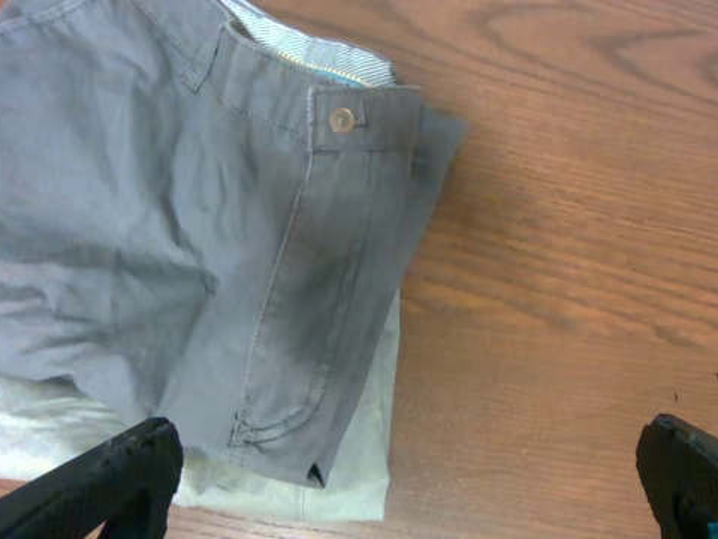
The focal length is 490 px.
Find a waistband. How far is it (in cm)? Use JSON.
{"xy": [244, 51], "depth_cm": 26.2}
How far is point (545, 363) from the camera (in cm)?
33.3
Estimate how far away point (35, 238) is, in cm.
24.4
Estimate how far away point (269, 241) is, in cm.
28.4
